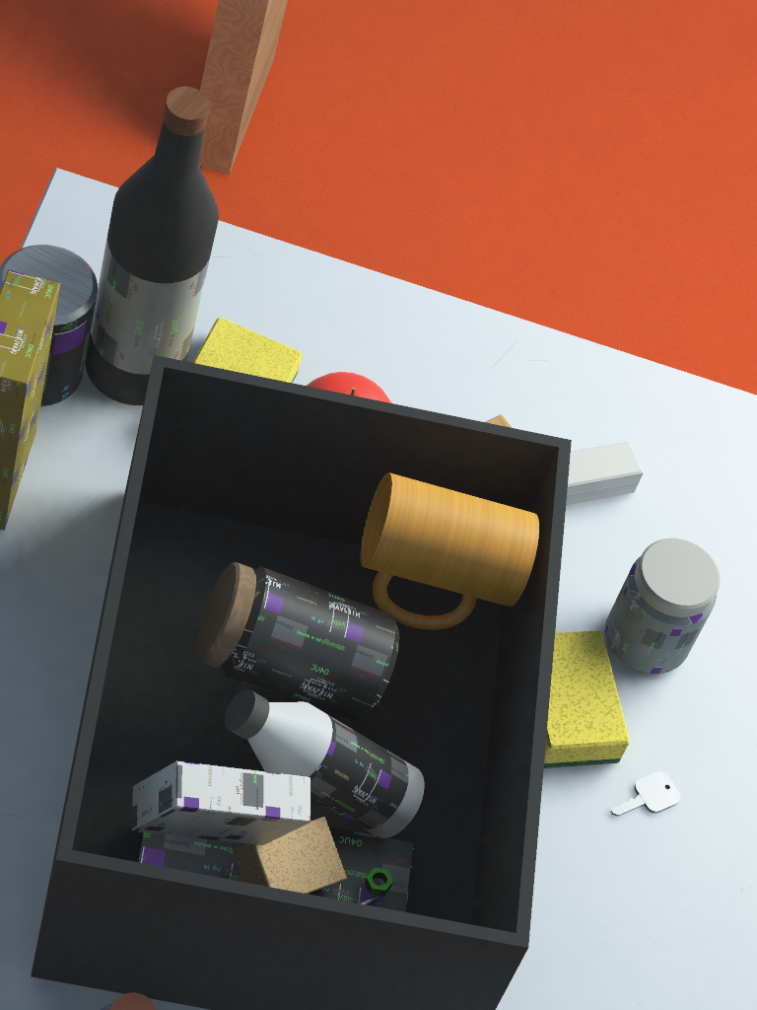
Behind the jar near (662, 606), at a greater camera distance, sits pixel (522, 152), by 1.64 metres.
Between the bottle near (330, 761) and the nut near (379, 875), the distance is 0.09 metres.
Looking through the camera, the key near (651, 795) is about 2.09 metres away.
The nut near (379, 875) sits 1.96 metres from the camera.
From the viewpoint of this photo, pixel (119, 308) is 2.12 metres away.
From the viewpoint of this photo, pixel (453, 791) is 2.06 metres away.
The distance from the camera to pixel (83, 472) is 2.16 metres.
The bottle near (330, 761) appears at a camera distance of 1.92 metres.
